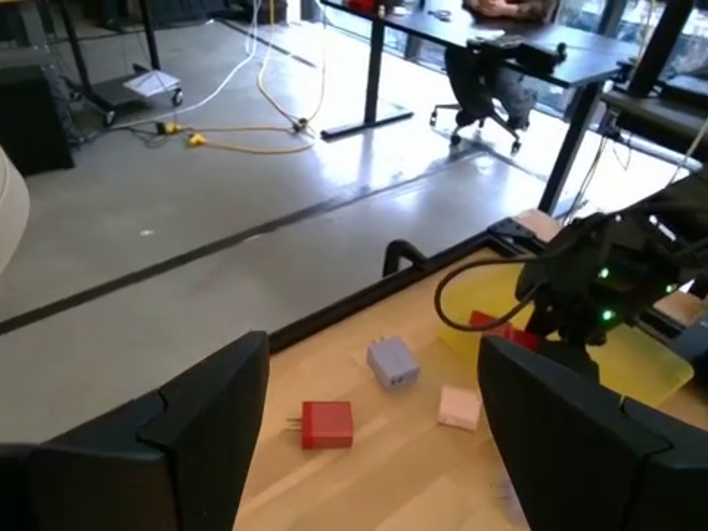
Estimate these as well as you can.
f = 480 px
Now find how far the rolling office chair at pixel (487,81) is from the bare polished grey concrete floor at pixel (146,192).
6.4 ft
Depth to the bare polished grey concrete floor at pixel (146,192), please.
7.9 ft
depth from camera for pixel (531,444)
0.3 ft
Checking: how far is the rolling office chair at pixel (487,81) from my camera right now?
8.9 ft
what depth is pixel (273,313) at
6.0 ft
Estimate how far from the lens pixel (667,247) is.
1.4 ft
